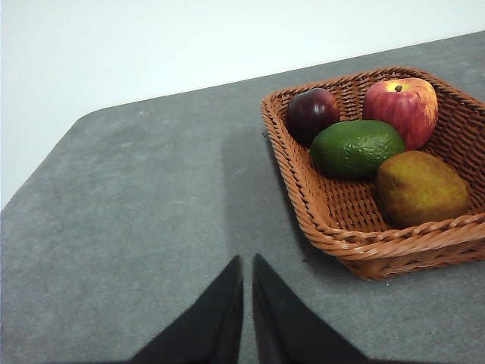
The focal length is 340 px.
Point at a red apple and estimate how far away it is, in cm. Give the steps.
Location: (405, 102)
Opposite edges: (373, 85), (434, 127)
Span in the image = sqrt((434 - 373)**2 + (127 - 85)**2) = 74 px
Actual span ~ 7.2 cm
Distance from the camera = focal length * actual span / span in the image = 340 * 7.2 / 74 = 33.1 cm
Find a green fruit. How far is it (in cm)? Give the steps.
Location: (351, 148)
Opposite edges: (310, 148), (405, 148)
Span in the image = 405 - 310 = 95 px
Actual span ~ 8.5 cm
Distance from the camera = focal length * actual span / span in the image = 340 * 8.5 / 95 = 30.4 cm
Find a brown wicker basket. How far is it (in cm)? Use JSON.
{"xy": [341, 219], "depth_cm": 29.4}
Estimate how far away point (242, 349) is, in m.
0.222
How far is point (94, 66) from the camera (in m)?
0.664
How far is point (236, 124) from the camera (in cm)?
52.8
